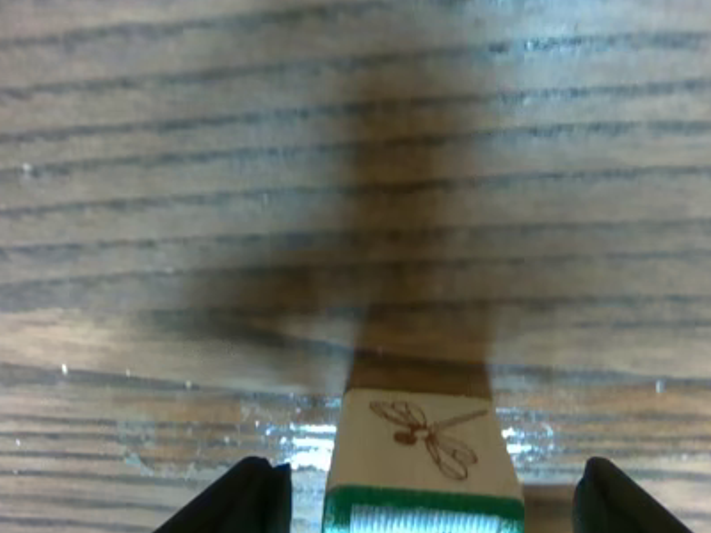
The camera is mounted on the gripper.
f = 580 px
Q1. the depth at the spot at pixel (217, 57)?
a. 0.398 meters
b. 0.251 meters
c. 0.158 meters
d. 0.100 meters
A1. d.

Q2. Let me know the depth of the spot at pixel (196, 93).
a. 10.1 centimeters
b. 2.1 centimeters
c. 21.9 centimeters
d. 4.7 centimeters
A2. a.

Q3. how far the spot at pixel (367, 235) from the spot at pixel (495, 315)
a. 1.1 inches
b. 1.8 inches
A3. a.

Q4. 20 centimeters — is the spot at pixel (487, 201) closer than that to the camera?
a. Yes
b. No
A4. a.

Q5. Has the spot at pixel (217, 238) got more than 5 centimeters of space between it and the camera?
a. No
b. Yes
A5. b.

